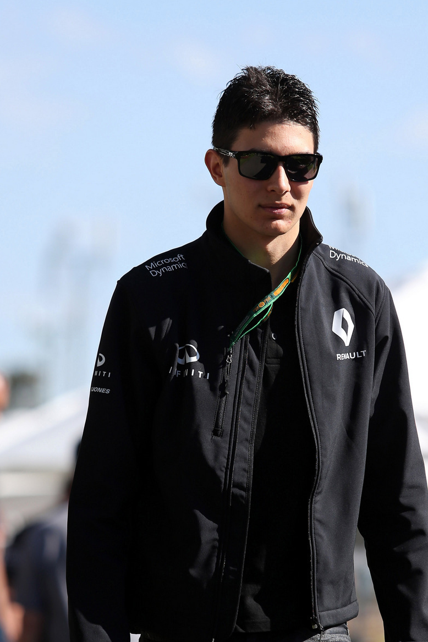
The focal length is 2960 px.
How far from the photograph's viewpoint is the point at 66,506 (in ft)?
38.1

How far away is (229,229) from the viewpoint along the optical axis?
6.01m

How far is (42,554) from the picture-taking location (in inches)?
437

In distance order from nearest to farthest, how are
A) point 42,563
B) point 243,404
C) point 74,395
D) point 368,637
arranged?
point 243,404, point 42,563, point 74,395, point 368,637

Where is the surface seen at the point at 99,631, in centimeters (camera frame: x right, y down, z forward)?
(-21, 58, 552)

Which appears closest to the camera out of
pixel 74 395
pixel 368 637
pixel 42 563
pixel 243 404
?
pixel 243 404

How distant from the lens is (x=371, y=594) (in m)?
44.6

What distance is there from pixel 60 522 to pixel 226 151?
17.6 ft

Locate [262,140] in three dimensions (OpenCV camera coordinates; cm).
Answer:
(9, -35, 572)

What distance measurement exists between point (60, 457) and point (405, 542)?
1567cm

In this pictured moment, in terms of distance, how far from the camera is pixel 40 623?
1122cm

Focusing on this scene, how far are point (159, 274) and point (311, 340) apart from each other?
13.2 inches

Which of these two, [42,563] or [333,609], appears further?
[42,563]

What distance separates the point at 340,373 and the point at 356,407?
84 millimetres

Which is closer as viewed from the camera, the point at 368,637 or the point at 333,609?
the point at 333,609

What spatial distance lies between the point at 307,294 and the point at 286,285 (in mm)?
51

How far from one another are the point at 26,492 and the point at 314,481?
99.2 feet

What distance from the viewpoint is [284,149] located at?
5.72m

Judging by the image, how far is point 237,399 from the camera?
18.6 feet

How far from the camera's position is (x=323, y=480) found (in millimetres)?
5680

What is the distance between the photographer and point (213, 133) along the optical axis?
5.96m

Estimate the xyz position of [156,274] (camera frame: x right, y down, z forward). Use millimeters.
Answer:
(-114, -93, 5883)

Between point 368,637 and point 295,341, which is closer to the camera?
point 295,341
